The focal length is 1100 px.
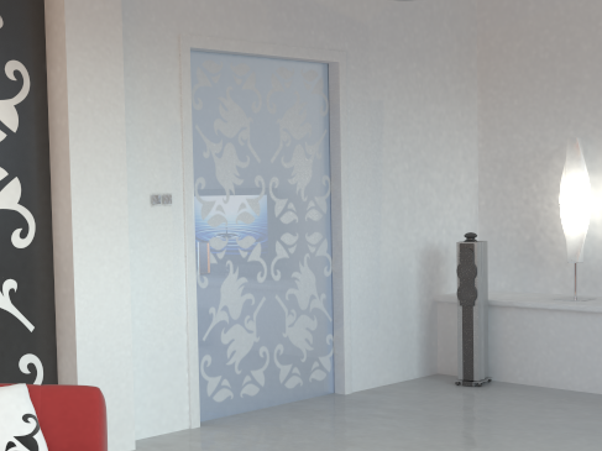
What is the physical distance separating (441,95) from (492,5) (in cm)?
93

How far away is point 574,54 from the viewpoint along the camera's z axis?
28.8 ft

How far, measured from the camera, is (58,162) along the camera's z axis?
20.6ft

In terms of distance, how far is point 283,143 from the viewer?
7.85 meters

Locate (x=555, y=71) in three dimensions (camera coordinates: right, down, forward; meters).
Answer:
(2.03, -1.23, 8.90)

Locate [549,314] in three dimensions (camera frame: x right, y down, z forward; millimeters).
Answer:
(1874, 675, 8327)

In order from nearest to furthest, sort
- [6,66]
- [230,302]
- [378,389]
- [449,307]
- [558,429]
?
[6,66], [558,429], [230,302], [378,389], [449,307]

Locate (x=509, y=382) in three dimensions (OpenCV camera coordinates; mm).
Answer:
(1631, 1229, 8588)

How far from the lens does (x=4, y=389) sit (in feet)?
15.4

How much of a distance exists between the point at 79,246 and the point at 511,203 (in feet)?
14.0

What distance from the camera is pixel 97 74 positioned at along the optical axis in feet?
20.8

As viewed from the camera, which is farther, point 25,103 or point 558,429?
point 558,429

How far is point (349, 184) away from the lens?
27.0 feet

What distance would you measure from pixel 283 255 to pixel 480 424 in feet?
6.05

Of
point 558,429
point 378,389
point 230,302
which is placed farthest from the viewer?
point 378,389

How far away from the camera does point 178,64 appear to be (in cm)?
703

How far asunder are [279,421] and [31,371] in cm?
181

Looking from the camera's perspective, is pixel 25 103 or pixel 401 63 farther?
pixel 401 63

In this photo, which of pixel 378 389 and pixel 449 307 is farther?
pixel 449 307

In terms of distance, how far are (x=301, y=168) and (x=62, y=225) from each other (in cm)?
223

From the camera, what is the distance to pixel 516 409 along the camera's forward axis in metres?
7.55

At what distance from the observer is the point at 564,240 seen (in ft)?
29.2

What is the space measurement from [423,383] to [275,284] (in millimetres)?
1625
